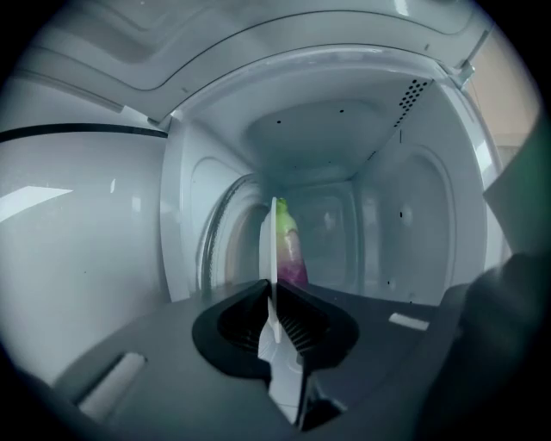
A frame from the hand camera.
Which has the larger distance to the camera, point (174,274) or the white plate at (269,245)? The white plate at (269,245).
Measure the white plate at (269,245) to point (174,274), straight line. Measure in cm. 7.9 centimetres.
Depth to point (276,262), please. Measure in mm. 111 millimetres.
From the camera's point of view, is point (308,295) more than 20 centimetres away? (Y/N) N.
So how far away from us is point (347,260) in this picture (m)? 0.261 metres.
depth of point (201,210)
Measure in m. 0.088 metres.
